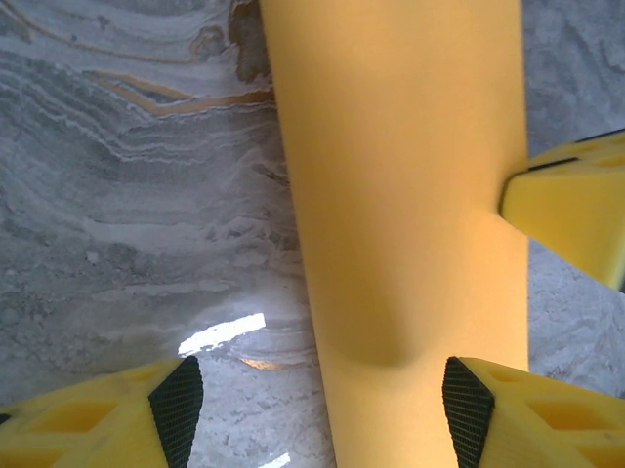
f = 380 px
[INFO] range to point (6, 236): 0.077 metres
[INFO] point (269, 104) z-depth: 0.103 metres
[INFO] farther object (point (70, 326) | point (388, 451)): Point (388, 451)
